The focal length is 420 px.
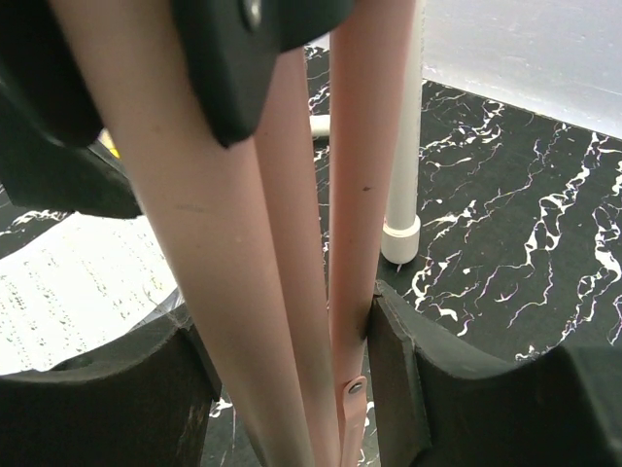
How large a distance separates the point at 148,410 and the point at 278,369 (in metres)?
0.02

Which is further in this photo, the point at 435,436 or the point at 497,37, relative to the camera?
the point at 497,37

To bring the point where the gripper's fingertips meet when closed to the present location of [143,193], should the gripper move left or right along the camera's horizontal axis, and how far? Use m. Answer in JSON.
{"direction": "left", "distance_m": 0.017}

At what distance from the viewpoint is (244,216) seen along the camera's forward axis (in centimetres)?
5.7

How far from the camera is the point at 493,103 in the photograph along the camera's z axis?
534mm

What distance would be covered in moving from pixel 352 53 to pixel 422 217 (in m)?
0.37

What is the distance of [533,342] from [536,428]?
32.9 centimetres

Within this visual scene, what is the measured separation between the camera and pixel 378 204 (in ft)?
0.30

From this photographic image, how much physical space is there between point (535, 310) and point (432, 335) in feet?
0.97

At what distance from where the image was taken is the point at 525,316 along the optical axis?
337mm

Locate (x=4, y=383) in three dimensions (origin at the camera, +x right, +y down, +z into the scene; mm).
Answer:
(-30, 15, 41)

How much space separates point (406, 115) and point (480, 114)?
1.002ft

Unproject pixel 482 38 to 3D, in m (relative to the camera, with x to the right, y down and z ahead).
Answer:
(0.218, -0.247, 0.529)

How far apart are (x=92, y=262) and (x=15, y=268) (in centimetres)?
8.9

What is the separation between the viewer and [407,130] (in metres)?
0.28

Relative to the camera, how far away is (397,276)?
0.38 metres

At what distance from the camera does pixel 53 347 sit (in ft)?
1.24

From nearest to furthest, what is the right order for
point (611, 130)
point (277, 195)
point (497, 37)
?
point (277, 195)
point (611, 130)
point (497, 37)

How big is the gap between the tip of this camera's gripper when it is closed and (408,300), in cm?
23.5

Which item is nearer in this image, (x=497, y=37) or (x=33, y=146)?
(x=33, y=146)

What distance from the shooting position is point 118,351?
82 millimetres

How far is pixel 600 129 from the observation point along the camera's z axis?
1.578ft

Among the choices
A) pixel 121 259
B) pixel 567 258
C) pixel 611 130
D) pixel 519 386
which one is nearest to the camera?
pixel 519 386

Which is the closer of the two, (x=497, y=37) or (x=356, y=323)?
(x=356, y=323)

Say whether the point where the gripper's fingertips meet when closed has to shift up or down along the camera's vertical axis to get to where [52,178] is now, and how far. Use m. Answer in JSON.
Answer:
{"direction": "up", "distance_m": 0.040}

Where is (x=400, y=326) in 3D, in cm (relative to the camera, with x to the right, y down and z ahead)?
(2.1, 2.1, 9.6)

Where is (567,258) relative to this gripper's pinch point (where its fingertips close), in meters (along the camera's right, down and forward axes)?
(0.233, 0.003, 0.219)
